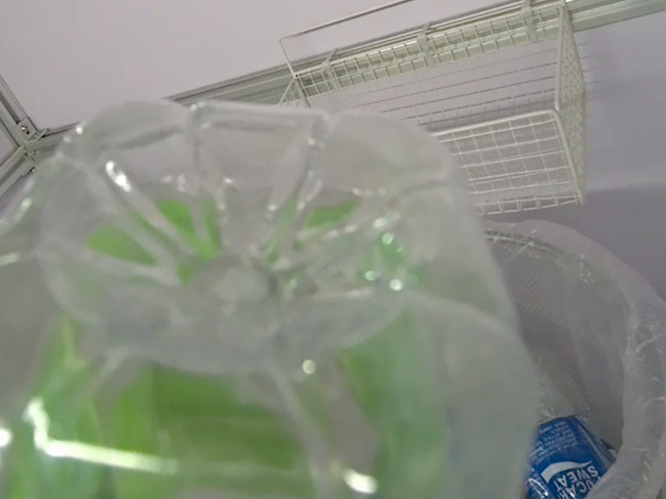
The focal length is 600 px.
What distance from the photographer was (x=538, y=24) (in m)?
0.549

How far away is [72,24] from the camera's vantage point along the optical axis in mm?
697

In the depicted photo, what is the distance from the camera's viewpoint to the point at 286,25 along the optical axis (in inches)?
24.50

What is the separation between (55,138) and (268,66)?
1.257 feet

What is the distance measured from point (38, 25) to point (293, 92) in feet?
1.189

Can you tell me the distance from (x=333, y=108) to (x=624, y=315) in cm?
35.5

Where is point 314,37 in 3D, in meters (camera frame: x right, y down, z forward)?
(-0.022, -0.212, 0.621)

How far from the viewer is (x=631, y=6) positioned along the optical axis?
20.51 inches

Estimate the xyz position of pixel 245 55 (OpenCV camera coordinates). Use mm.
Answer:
(-102, -209, 663)

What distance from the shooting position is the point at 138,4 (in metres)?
0.652

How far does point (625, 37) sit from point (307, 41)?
28.8 cm

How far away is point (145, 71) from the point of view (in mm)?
720

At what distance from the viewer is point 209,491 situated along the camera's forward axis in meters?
0.078

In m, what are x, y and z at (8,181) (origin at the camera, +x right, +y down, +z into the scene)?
(-0.487, -0.094, 0.833)

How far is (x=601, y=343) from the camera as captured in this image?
1.557ft

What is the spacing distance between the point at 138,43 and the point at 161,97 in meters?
0.076

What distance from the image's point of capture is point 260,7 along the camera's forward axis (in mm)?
614
